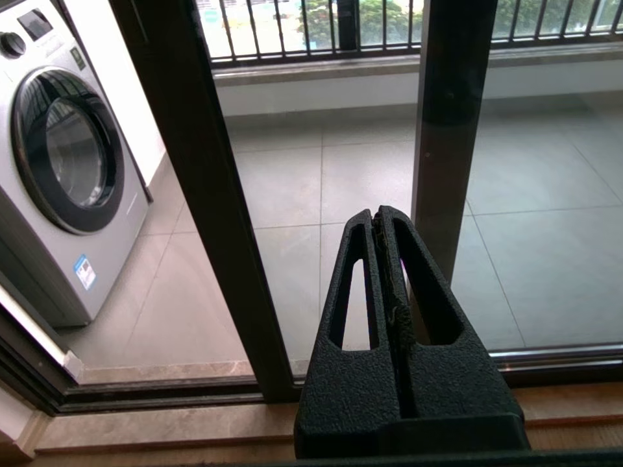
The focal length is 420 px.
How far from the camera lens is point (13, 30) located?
3.808 feet

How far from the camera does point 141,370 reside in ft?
4.409

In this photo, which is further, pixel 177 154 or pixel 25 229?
pixel 25 229

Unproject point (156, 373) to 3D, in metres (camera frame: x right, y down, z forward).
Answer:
(-0.479, 0.435, 1.329)

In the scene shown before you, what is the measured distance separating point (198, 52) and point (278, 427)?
0.940 m

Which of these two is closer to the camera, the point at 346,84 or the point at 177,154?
the point at 177,154

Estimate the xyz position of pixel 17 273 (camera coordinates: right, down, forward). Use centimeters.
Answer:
(-89.6, 12.2, 133.3)

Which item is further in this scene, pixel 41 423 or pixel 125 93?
pixel 125 93

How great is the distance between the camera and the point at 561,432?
3.256 ft

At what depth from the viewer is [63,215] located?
1.307 m

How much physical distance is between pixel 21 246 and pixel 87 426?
1.789 feet

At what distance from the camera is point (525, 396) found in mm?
1068

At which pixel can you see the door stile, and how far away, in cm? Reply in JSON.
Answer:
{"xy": [204, 195], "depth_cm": 70.4}

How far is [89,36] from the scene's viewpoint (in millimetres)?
1547

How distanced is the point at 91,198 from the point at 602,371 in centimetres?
167.5

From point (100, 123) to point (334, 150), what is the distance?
42.84 inches

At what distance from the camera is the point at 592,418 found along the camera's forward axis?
3.296 ft

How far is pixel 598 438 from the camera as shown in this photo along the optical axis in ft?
3.202
